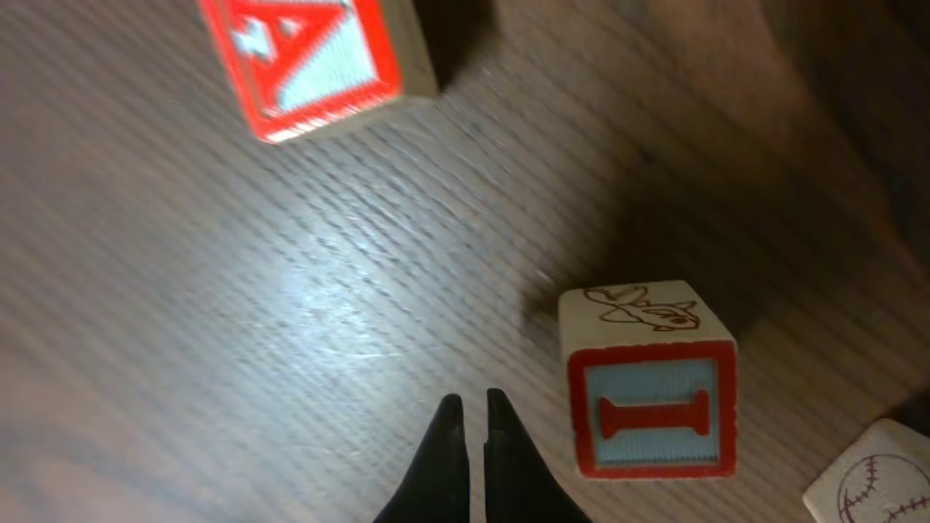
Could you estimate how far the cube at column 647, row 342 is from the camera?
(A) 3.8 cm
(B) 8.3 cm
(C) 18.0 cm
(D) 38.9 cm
(B)
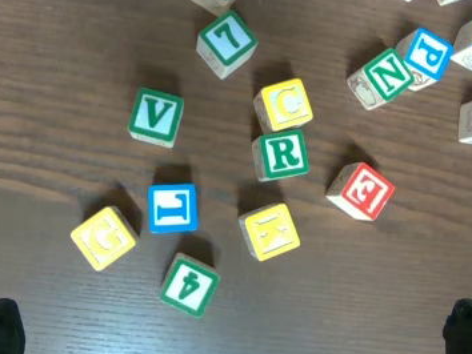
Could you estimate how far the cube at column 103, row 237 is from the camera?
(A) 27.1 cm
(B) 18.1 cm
(A)
